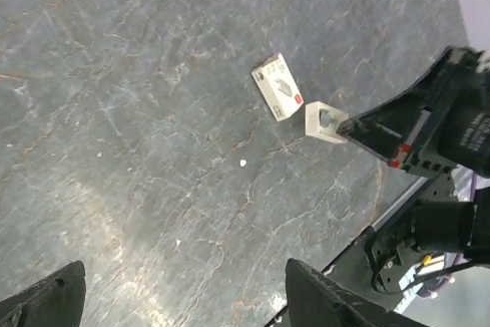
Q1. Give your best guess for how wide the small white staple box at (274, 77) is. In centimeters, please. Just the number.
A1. 3.4

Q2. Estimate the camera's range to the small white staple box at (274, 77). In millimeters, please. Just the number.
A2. 362

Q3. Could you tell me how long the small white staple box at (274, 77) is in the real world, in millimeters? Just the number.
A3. 54

